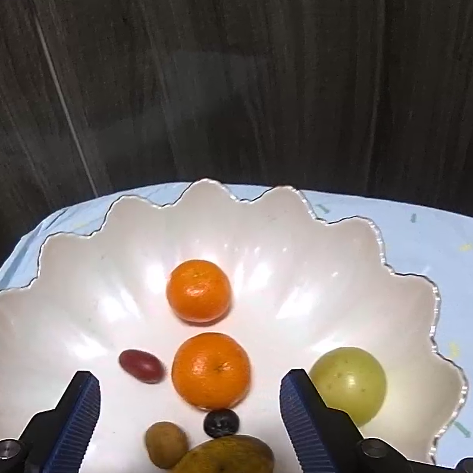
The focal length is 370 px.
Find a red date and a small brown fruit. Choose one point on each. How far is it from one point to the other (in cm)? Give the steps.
Red date: pixel (141, 366), depth ≈ 23.1 cm
Small brown fruit: pixel (166, 443), depth ≈ 19.3 cm
Offset in the image plane ≈ 4.1 cm
Depth offset = 23.1 - 19.3 = 3.8 cm
Straight-line distance = sqrt(offset in the image plane^2 + depth offset^2) = sqrt(4.1^2 + 3.8^2) = 5.6 cm
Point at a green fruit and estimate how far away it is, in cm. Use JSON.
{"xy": [349, 385], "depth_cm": 17.2}
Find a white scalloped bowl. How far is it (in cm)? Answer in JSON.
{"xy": [41, 299], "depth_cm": 24.5}
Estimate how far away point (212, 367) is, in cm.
20.1
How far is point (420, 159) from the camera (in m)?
0.431
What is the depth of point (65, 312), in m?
0.256
